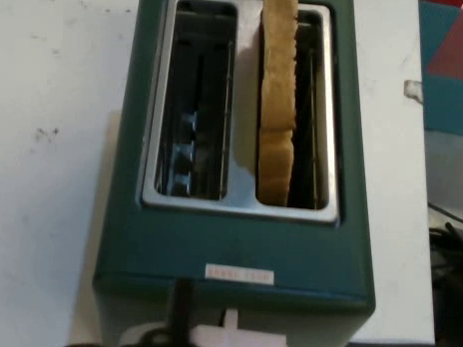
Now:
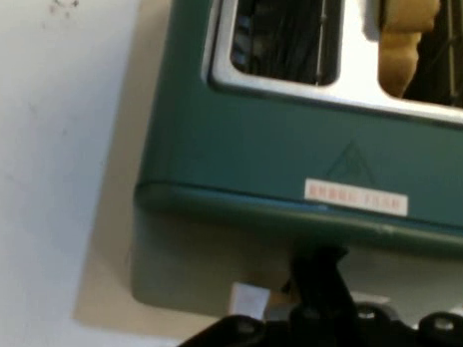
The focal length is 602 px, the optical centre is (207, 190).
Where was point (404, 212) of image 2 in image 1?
[272, 282]
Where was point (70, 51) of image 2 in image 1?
[53, 170]
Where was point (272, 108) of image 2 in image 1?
[183, 218]
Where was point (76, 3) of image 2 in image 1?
[56, 131]
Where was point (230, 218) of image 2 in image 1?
[156, 295]
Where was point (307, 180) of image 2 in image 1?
[207, 265]
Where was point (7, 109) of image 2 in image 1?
[3, 220]
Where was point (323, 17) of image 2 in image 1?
[223, 149]
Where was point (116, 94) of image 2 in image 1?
[90, 201]
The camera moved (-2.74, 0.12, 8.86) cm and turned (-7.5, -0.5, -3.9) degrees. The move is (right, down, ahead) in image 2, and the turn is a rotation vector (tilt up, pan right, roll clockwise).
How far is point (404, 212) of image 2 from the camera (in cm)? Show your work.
Same point in image 1: (272, 282)
Lens distortion: small
Corrected for the turn = (272, 282) rotated by (7.5, 0.5, 3.9) degrees = (273, 207)
Disparity in x = 273 − 404 = -131 px
Pixels from centre = 273 − 207 = 66 px
Depth = (focal length × move right − pixels from centre × move ahead) / disparity = (602 × (-2.74) − 66 × 8.86) / (-131) = (-1649.48 − 584.76) / (-131) = -2234.24 / (-131) = 17.1 cm
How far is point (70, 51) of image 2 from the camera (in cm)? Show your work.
Same point in image 1: (53, 170)
Lens distortion: small
Corrected for the turn = (53, 170) rotated by (7.5, 0.5, 3.9) degrees = (61, 80)
Disparity in y = 80 − 51 = 29 px
Pixels from centre = 80 − 190 = -110 px
Depth = (focal length × move down − pixels from centre × move ahead) / disparity = (602 × 0.12 − (-110) × 8.86) / 29 = (72.24 − (-974.6)) / 29 = 1046.84 / 29 = 36.1 cm
